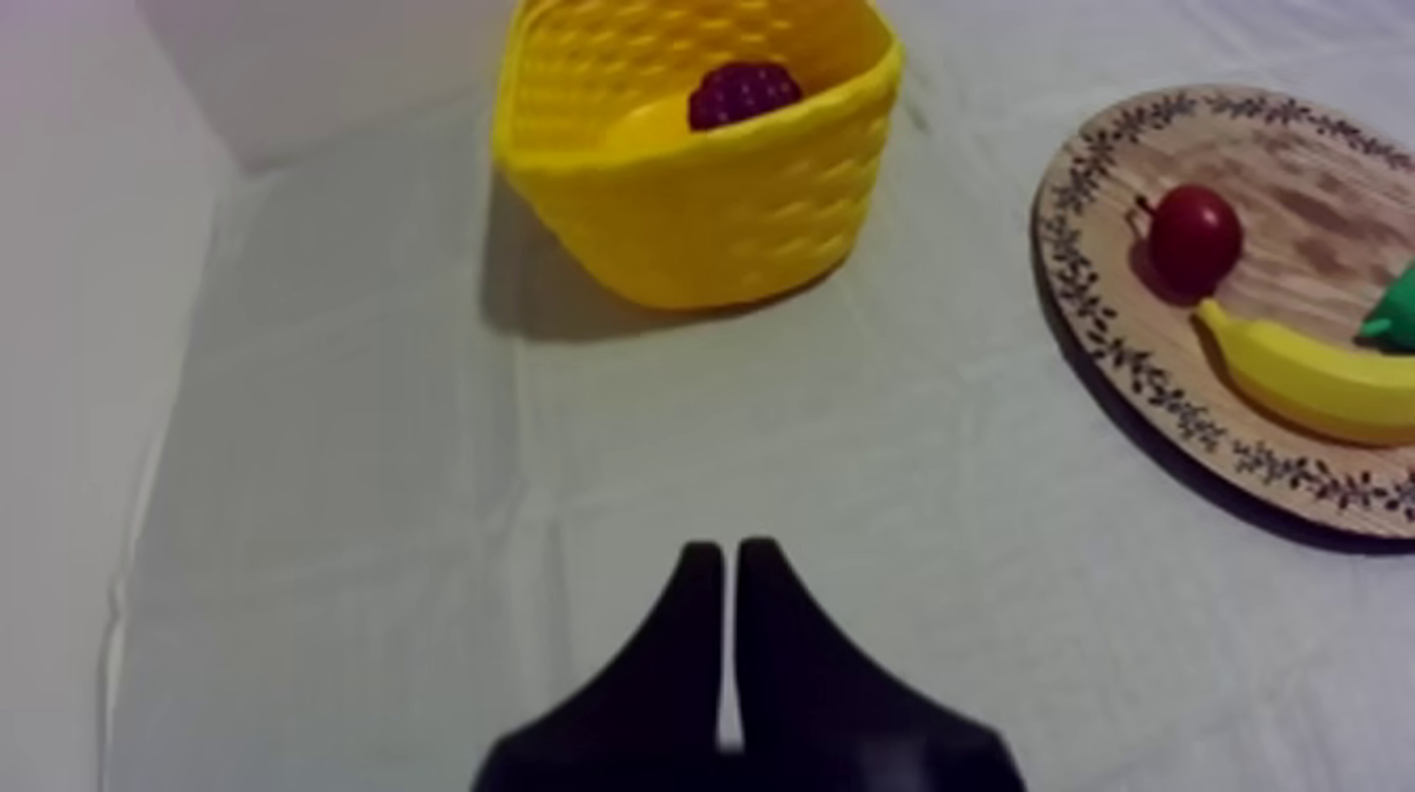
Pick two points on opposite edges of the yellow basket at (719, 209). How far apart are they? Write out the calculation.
Real span ≈ 17.3 cm
Opposite edges: (493, 155), (879, 155)
Span in pixels = 879 − 493 = 386 px
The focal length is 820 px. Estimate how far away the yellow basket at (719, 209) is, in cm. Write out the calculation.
Depth = focal length × real span ÷ span in pixels = 820 × 17.3 ÷ 386 = 36.8 cm
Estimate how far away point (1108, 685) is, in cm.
26.3
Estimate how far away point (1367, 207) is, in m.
0.360
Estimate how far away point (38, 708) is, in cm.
28.5
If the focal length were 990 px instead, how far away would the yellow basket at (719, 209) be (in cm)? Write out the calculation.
Depth = focal length × real span ÷ span in pixels = 990 × 17.3 ÷ 386 = 44.4 cm
